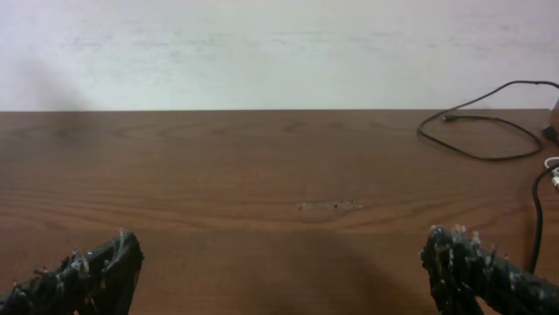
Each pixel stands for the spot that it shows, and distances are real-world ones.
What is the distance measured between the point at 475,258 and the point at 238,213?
11.77 inches

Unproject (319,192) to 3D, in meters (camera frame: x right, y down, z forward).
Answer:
(0.057, 0.049, 0.380)

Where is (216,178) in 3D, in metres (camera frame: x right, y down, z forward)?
(-0.088, 0.033, 0.412)

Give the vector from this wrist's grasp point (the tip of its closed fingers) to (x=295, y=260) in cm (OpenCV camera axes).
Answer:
(2.0, 7.2, 19.6)

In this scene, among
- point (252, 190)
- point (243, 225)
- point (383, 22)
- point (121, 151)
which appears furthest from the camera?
point (383, 22)

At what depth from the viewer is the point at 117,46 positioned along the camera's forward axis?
56.4 cm

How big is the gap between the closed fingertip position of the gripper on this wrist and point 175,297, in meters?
0.212

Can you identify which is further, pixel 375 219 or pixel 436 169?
pixel 436 169

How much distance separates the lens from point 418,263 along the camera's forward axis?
28.4cm

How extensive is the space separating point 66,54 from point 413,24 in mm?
689

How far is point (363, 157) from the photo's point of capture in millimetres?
454

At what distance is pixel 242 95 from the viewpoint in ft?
2.000

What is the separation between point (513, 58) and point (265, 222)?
588mm

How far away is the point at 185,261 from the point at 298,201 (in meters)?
0.151

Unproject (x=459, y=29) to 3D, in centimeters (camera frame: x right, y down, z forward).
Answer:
(34.3, -23.7, 52.6)

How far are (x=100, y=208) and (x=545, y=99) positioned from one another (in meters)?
0.843

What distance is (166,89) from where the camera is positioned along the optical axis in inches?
23.95

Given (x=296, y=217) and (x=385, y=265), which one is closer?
(x=385, y=265)

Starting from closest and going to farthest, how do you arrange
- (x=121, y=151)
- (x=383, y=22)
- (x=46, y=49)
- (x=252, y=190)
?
(x=252, y=190)
(x=121, y=151)
(x=383, y=22)
(x=46, y=49)

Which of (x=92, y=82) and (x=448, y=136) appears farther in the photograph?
(x=92, y=82)

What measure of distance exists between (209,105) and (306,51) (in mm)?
237

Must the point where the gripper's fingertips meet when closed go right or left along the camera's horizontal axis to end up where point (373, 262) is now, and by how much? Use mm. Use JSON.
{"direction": "right", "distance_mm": 98}

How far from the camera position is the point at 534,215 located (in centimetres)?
33.5

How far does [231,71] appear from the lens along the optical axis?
1.912 ft

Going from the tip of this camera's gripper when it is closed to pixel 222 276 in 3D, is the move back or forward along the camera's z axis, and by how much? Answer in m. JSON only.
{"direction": "forward", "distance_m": 0.181}

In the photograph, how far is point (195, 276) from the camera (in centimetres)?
27.7

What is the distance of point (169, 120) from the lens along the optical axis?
1.924 ft
